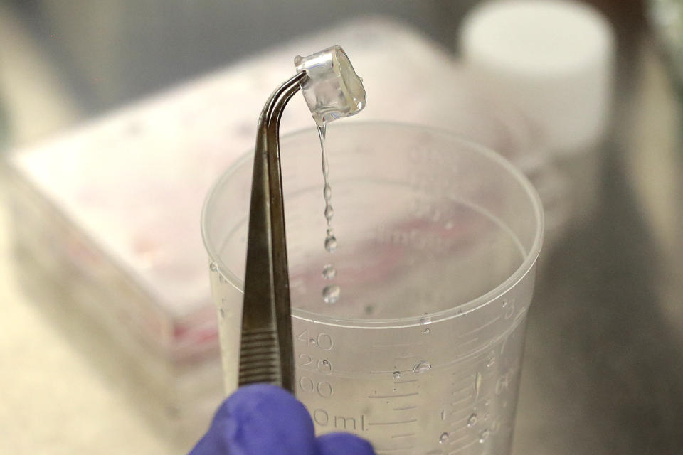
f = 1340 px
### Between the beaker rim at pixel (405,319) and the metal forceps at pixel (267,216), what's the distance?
1.3 in

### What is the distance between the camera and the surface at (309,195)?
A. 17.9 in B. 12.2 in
B. 12.2 in

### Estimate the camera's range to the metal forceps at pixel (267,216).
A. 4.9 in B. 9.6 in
B. 9.6 in

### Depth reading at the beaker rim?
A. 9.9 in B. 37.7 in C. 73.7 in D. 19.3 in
A. 9.9 in

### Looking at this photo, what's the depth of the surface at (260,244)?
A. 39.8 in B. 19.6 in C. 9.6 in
C. 9.6 in

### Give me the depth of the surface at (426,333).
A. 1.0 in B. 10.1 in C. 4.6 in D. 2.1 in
B. 10.1 in

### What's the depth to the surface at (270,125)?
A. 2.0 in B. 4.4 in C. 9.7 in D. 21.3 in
C. 9.7 in

